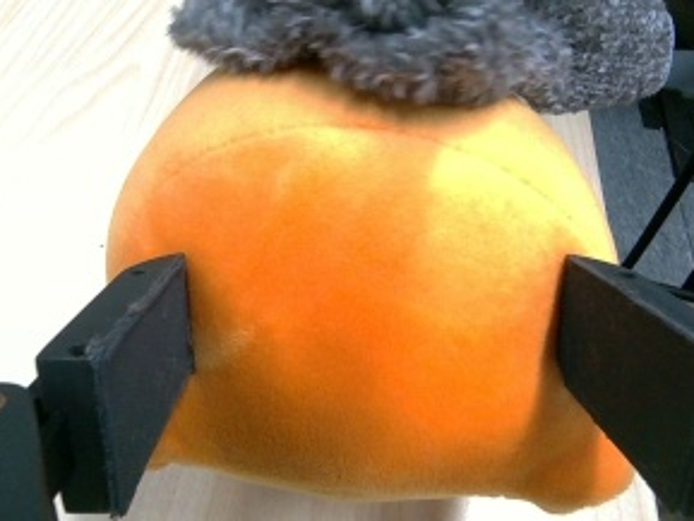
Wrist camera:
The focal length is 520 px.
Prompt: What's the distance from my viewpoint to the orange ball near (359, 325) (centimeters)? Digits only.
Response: 9

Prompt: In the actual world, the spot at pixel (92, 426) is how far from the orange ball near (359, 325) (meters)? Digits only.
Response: 0.04

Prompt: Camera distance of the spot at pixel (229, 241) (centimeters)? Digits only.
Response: 9

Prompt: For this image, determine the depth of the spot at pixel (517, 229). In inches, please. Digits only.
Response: 3

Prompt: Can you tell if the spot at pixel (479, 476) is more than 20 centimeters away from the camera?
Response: no

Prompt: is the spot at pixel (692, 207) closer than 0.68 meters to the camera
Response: no

